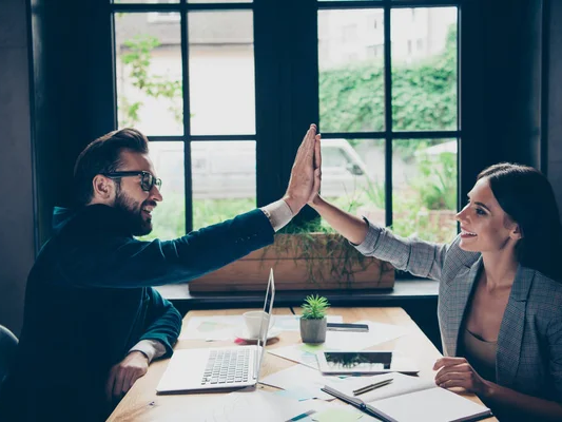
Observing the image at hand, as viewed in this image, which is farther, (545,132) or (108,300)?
(545,132)

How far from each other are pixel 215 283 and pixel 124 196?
0.92 m

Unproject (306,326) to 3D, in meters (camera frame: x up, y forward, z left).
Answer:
(-0.41, 2.06, -0.09)

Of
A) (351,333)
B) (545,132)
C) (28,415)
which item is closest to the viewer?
(28,415)

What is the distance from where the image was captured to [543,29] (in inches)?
105

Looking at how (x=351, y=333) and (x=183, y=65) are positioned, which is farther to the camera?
(x=183, y=65)

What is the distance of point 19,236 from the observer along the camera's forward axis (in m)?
2.69

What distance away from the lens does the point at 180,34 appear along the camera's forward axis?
3.00m

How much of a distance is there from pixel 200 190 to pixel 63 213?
115 cm

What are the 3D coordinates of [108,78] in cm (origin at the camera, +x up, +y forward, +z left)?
(67, 298, 88)

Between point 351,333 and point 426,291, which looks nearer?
point 351,333

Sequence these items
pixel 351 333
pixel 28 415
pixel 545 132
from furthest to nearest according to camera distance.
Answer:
1. pixel 545 132
2. pixel 351 333
3. pixel 28 415

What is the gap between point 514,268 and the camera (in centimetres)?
213

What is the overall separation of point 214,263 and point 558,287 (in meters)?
1.13

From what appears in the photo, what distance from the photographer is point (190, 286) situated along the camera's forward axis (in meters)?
2.85

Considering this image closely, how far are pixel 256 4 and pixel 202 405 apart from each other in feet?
7.00

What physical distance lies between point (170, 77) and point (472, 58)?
1.56 metres

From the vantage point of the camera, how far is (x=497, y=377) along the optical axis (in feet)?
6.36

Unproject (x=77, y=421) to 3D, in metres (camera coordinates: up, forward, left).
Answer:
(-0.64, 1.79, 0.62)

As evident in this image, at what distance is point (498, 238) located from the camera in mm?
2089

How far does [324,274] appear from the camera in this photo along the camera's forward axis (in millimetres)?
2819

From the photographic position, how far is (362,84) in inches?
120

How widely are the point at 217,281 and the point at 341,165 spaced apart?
0.88 metres
